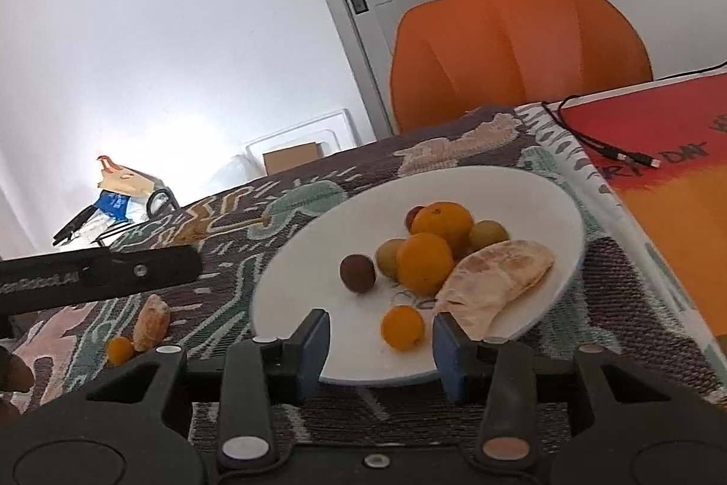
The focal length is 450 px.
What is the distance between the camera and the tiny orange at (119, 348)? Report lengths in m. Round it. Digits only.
0.31
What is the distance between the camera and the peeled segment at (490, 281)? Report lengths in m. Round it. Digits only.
0.24
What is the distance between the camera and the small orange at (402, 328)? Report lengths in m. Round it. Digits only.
0.23
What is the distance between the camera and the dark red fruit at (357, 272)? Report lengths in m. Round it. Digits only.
0.29
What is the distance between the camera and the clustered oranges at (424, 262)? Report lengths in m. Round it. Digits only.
0.25
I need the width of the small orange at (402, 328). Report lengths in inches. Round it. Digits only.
1
